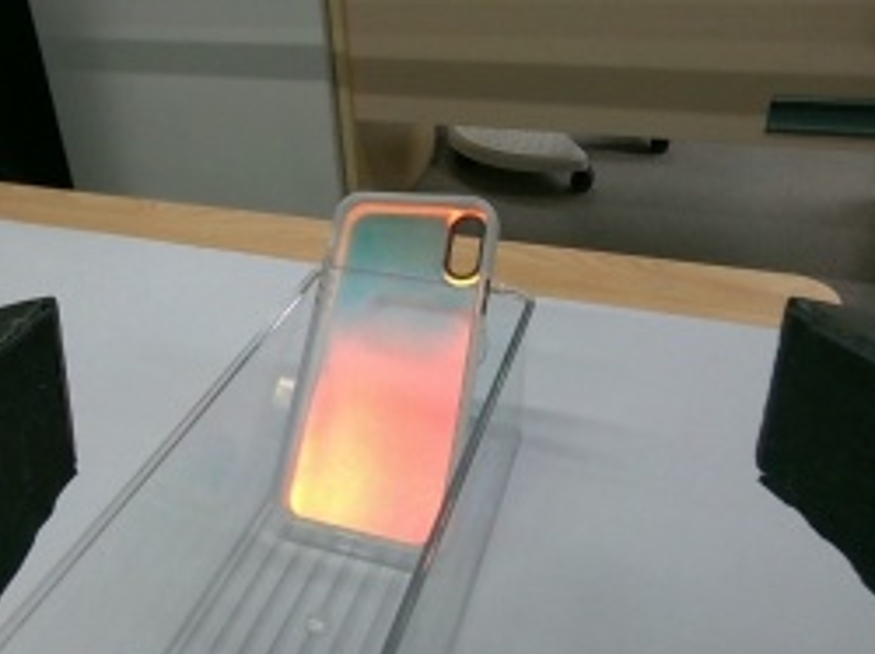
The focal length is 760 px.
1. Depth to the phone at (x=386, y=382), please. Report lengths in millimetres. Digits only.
310
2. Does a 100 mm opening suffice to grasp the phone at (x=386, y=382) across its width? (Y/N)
Y.
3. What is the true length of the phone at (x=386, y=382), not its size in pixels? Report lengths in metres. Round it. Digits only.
0.14
